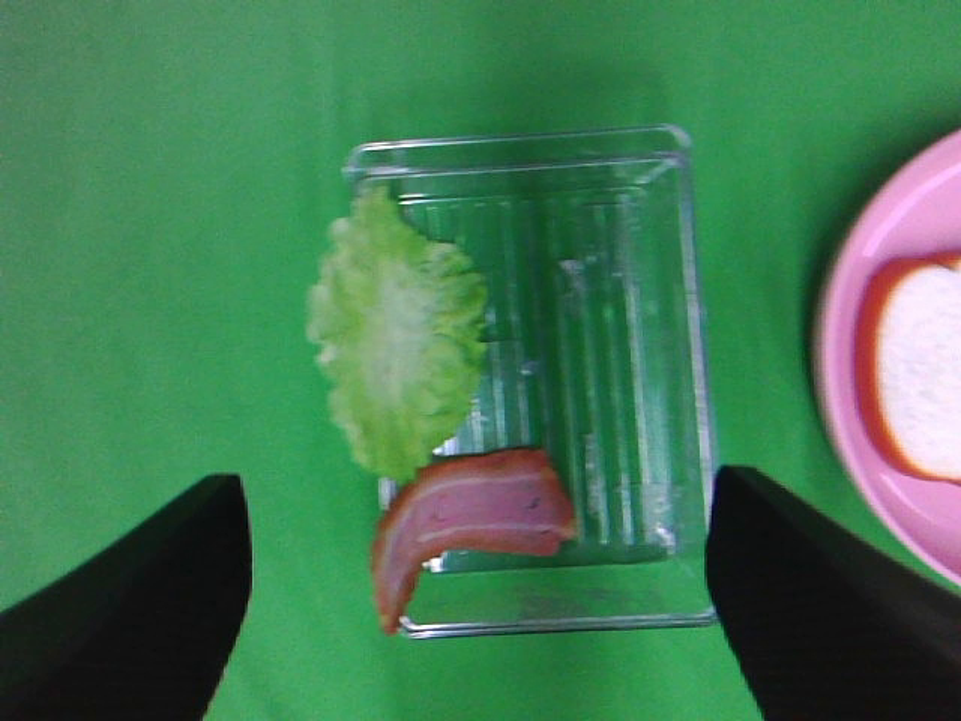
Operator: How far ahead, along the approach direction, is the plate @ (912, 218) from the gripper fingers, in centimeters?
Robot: 21.8 cm more.
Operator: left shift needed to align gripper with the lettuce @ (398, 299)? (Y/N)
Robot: Y
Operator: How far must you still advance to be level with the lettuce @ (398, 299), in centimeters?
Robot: About 19.3 cm along the axis.
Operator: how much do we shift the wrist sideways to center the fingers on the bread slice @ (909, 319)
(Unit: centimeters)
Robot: Best guess: 18.4 cm right.
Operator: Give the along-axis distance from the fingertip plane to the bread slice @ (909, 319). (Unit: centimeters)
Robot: About 19.2 cm along the axis.
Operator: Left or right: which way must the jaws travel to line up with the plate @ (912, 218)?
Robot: right
